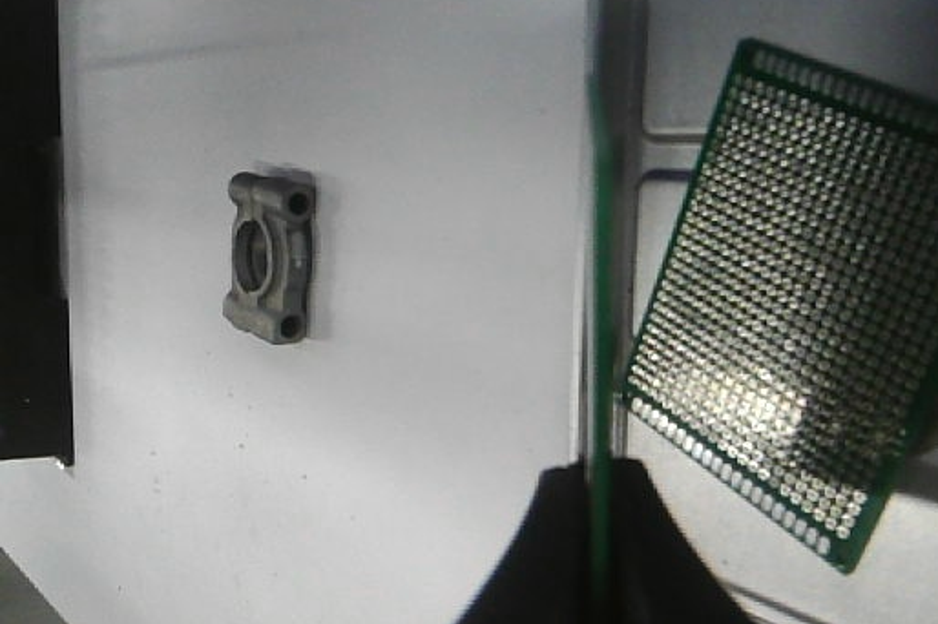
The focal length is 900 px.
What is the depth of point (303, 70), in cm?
29.1
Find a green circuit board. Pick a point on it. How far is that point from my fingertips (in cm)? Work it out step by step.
Where the fingertips would meet: at (601, 534), depth ≈ 11.7 cm
Green circuit board: at (853, 212), depth ≈ 15.6 cm
Ahead = object depth − fingertip depth = 15.6 − 11.7 = 3.9 cm
Right of the fingertips ≈ 4.4 cm
Down from the fingertips ≈ -4.5 cm
Distance = √(ahead² + right² + down²) = √(3.9² + 4.4² + (-4.5)²) = 7.4 cm
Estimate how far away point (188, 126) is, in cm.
35.6
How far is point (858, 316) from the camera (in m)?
0.157
